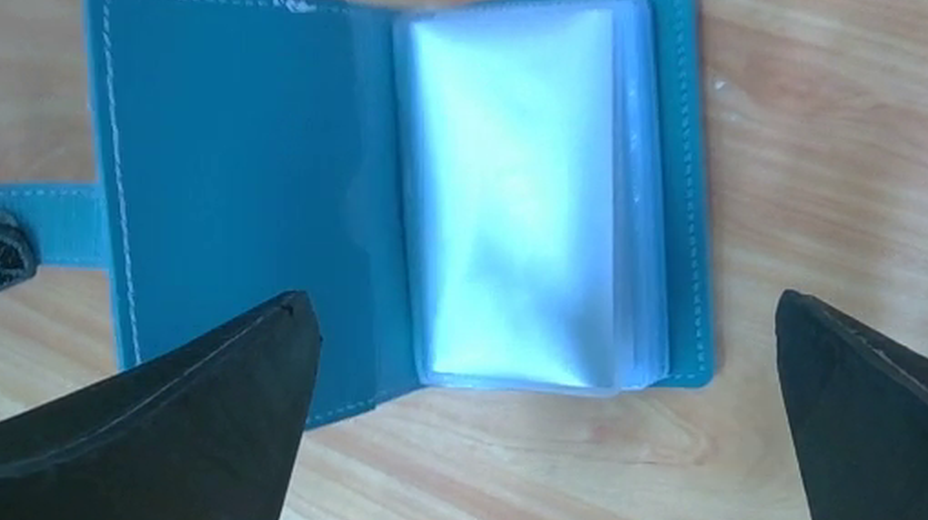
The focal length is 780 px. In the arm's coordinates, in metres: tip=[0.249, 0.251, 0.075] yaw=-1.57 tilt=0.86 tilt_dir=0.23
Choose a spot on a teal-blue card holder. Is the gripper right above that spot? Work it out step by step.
Teal-blue card holder: at (237, 182)
Where the gripper would land: (566, 289)
Gap right in the picture ≈ -0.064 m
Gap up in the picture ≈ 0.027 m
Picture right, in the arm's axes = (cos(yaw), sin(yaw)) = (cos(-1.57), sin(-1.57)) = (0.001, -1.000)
Picture up, in the arm's axes = (-sin(yaw), cos(yaw)) = (1.000, 0.001)
Move = gap right × picture right + gap up × picture up = -0.064 × (0.001, -1.000) + 0.027 × (1.000, 0.001) = (0.027, 0.064) m
New position = tip + move = (0.249, 0.251) + (0.027, 0.064) = (0.276, 0.315) m
Distance to move = √(0.027² + 0.064²) = 0.069 m
Lined up (within 0.02 m)? 0.069 ≥ 0.02, so no
